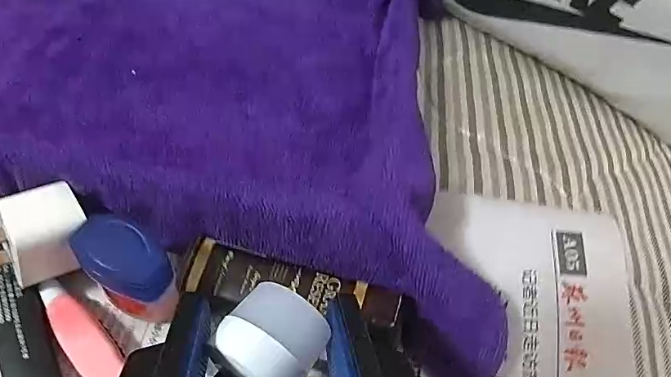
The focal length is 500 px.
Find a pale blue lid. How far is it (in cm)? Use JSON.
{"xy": [275, 340], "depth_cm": 10.4}
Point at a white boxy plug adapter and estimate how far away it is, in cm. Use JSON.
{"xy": [33, 234], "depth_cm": 15.4}
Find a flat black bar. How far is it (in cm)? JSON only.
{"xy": [21, 336], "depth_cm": 15.3}
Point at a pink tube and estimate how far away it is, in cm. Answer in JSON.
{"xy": [87, 332], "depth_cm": 15.4}
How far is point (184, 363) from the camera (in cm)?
8.6
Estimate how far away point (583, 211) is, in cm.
19.0
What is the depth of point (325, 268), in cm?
16.4
